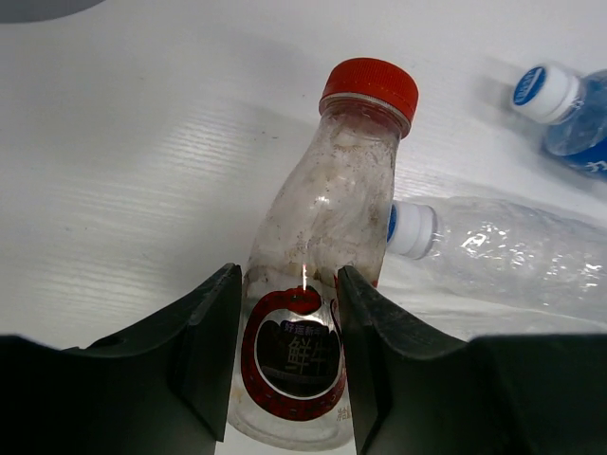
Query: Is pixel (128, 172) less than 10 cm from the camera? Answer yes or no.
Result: no
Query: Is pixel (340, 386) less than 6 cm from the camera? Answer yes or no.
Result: no
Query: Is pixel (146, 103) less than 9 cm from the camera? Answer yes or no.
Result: no
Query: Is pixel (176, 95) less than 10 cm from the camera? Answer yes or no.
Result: no
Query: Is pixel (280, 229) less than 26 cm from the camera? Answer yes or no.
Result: yes
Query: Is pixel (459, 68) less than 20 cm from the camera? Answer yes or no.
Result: no
